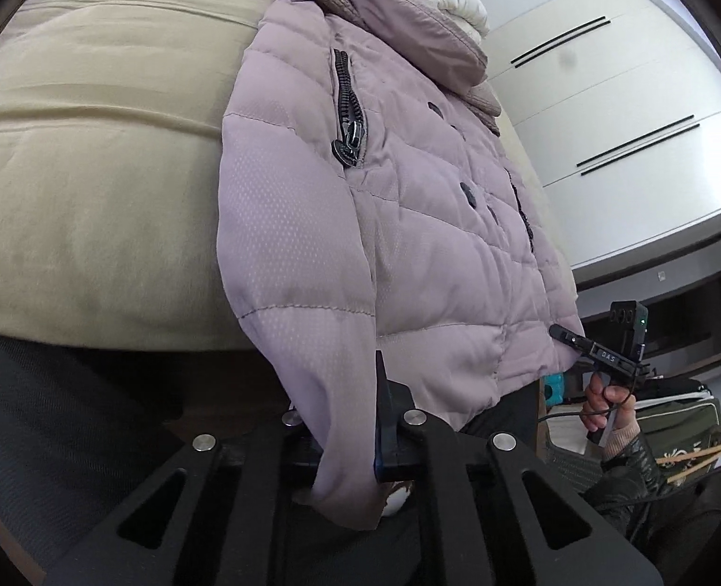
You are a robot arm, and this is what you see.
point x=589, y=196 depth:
128.2 cm
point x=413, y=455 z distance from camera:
7.2 cm
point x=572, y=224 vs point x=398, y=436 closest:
Point x=398, y=436
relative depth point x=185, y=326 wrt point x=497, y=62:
-149.7 cm
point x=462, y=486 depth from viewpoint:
5.4 cm
